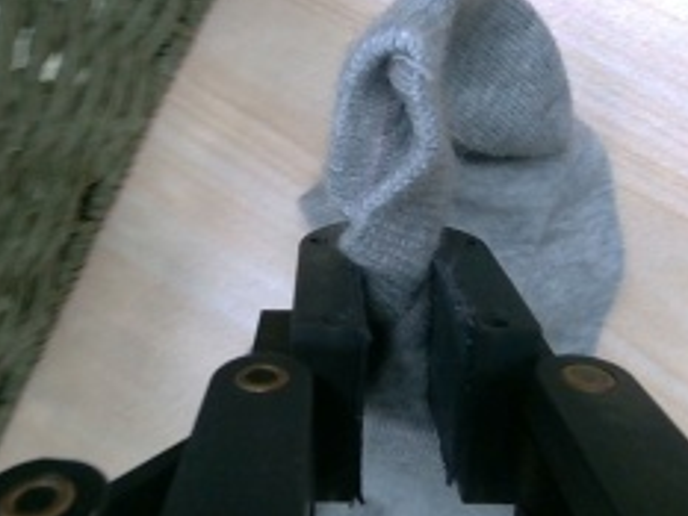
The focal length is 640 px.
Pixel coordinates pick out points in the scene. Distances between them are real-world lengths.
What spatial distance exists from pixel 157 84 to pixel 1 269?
2.18 inches

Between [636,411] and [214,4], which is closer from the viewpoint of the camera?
[636,411]

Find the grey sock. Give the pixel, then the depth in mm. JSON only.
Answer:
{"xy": [473, 166], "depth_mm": 112}

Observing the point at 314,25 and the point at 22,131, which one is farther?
the point at 314,25

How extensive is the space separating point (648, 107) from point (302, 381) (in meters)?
0.11

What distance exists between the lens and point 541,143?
11.0 centimetres

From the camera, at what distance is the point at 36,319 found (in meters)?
0.16

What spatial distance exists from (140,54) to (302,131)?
0.04 metres

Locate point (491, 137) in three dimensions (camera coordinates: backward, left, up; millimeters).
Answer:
(-103, -24, 19)

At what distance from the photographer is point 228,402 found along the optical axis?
0.07 meters

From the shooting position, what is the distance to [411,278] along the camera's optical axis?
0.10 metres

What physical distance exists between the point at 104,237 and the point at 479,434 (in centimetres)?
12.1

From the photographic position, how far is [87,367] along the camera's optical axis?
172 mm

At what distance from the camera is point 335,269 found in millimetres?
94

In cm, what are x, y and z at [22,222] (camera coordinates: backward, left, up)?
(-12.8, 6.5, 0.7)

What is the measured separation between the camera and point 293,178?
157mm

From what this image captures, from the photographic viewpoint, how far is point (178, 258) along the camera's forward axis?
0.16 m

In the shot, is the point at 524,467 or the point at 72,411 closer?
the point at 524,467
